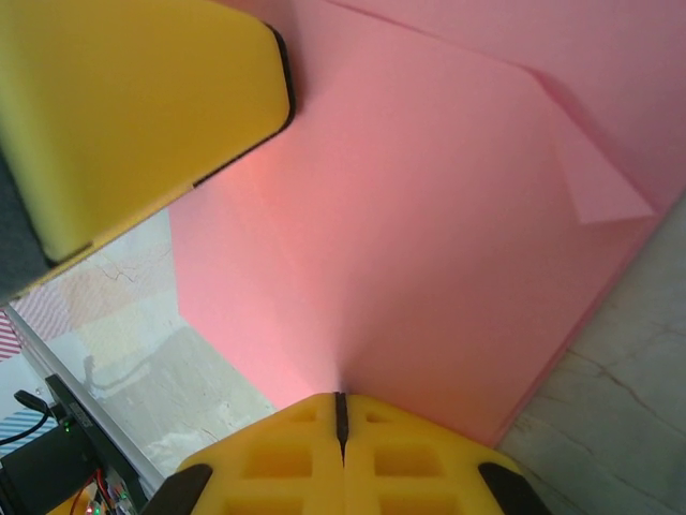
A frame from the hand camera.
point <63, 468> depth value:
35.8 cm
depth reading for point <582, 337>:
5.3 cm
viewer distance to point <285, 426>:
7.5 cm
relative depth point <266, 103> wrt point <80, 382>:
-28.1 cm
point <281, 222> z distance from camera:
8.5 cm
